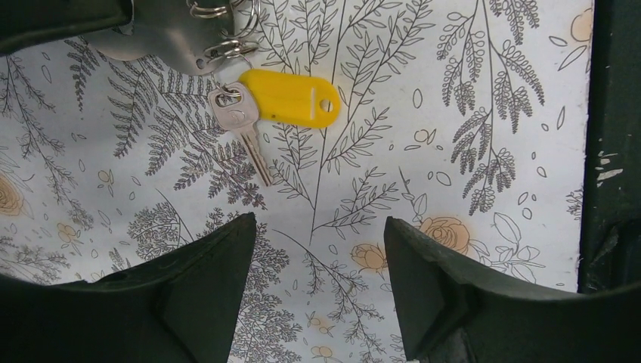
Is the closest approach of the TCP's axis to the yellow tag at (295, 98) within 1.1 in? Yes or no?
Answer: no
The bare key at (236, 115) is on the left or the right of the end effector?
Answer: left
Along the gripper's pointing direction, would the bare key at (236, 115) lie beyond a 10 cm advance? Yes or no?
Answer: no
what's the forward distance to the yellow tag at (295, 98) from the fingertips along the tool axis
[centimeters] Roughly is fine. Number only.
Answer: 4
